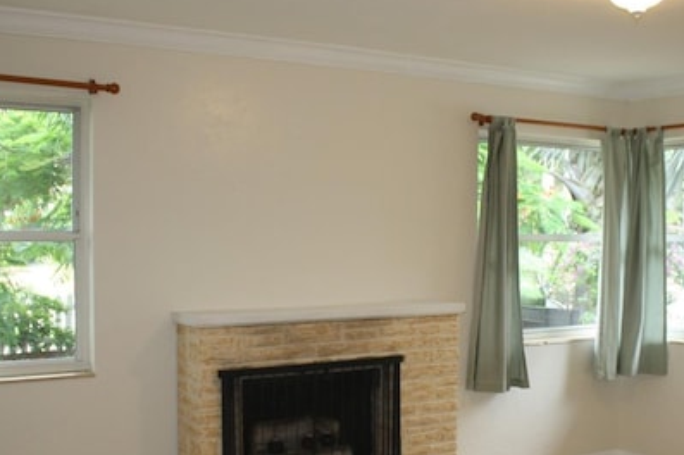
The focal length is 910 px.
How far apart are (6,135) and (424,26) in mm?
1960

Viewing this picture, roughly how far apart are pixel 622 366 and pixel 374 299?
177 cm

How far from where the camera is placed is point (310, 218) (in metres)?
4.78

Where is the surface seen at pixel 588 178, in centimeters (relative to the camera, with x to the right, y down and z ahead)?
(158, -32, 581)

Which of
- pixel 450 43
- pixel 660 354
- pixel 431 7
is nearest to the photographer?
pixel 431 7

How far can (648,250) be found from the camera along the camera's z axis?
18.3 ft

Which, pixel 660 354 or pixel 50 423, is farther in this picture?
pixel 660 354

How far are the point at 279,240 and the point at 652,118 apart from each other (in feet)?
8.71

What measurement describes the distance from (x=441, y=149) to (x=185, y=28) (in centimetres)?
163

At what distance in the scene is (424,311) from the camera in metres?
4.80

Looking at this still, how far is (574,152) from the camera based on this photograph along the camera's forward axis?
228 inches

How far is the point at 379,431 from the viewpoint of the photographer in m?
4.69

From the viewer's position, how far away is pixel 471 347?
5.24 m

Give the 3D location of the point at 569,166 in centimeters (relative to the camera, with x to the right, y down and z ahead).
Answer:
(145, -39, 577)

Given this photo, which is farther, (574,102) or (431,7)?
(574,102)

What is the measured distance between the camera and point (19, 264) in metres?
4.23

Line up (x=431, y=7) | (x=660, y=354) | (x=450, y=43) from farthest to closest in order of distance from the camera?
(x=660, y=354) > (x=450, y=43) > (x=431, y=7)

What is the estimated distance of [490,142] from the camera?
17.3 feet

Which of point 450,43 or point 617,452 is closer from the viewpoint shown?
point 450,43

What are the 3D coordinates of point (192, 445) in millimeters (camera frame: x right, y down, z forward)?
(-703, 1024, 4269)

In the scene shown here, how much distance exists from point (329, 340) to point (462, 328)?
1.07m

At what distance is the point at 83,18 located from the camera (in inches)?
164

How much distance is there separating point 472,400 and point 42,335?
246 centimetres
